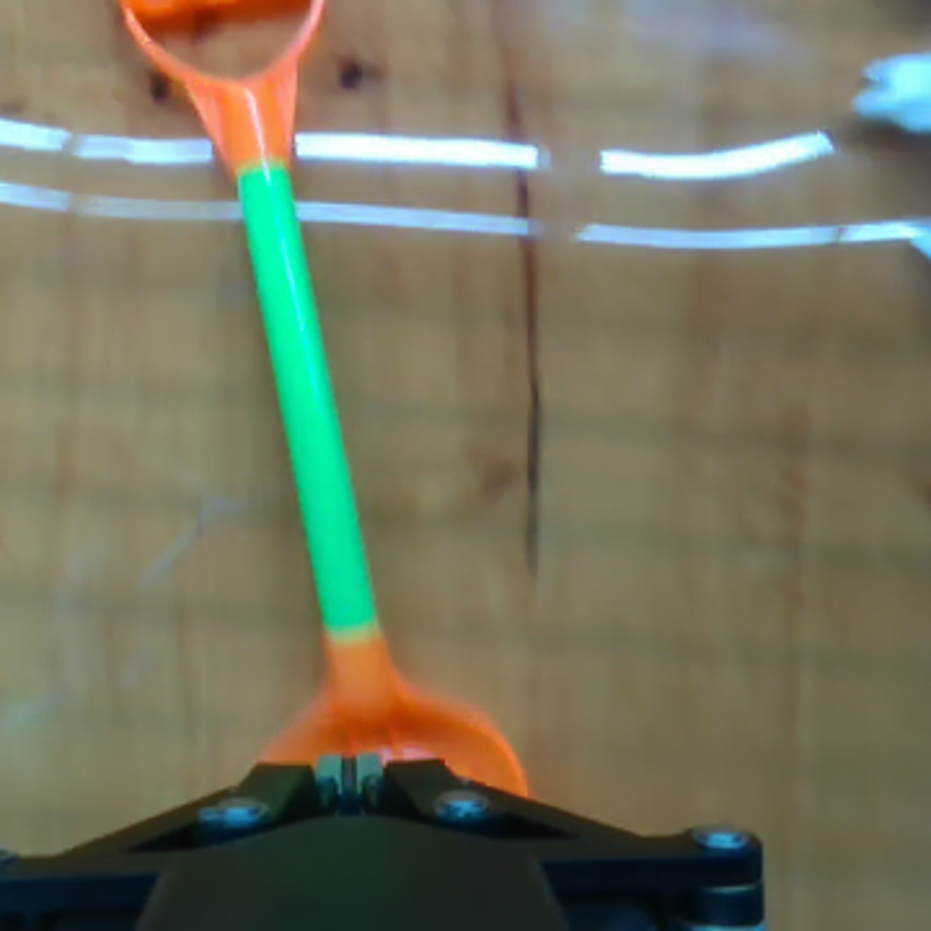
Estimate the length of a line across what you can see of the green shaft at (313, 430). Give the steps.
True span ≈ 17.1 cm
Endpoints: (261, 167), (354, 637)
Span in pixels = √((354 − 261)² + (637 − 167)²) = 479 px
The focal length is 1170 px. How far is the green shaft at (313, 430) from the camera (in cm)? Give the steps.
Depth = focal length × true span / span in pixels = 1170 × 17.1 / 479 = 41.8 cm
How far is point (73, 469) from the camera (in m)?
0.44
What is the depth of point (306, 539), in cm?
44.4
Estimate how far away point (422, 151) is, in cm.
44.3
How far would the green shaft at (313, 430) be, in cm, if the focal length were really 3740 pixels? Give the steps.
Depth = focal length × true span / span in pixels = 3740 × 17.1 / 479 = 133.5 cm
